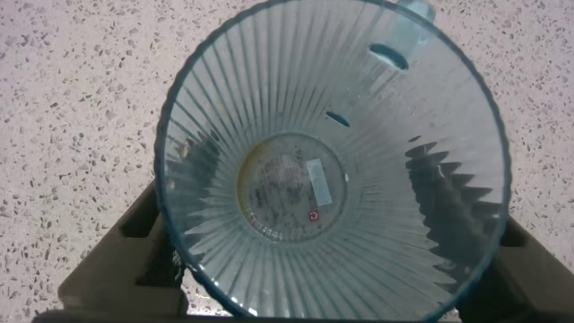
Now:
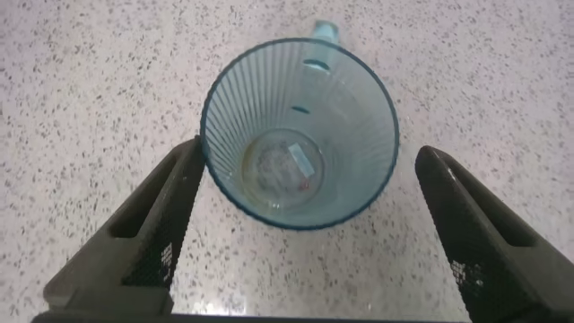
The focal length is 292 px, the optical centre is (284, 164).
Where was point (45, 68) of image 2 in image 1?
out of view
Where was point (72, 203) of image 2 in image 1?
[14, 250]
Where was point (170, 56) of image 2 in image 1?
[151, 49]
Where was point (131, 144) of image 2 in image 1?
[97, 168]
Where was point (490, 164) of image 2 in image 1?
[566, 193]
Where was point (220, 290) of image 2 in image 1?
out of view
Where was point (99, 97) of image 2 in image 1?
[54, 105]
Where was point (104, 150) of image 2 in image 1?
[60, 177]
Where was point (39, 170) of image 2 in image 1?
out of view
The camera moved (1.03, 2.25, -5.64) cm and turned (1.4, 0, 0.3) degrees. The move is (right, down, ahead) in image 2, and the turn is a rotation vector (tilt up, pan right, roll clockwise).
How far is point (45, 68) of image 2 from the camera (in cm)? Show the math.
Same point in image 1: out of view, so can't triangulate
Depth ≈ 22.6 cm
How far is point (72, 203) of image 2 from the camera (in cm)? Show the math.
Same point in image 1: (14, 250)
Lens distortion: small
Without the rotation = (14, 250) rotated by (-1.4, 0, -0.3) degrees = (12, 259)
Shift in x = 12 - 72 = -60 px
Pixels from centre = 12 - 284 = -272 px
Depth = (focal length · move right - pixels from centre · move ahead) / shift = (292 · 1.03 - (-272) · (-5.64)) / (-60) = (300.76 - 1534.08) / (-60) = -1233.32 / (-60) = 20.6 cm
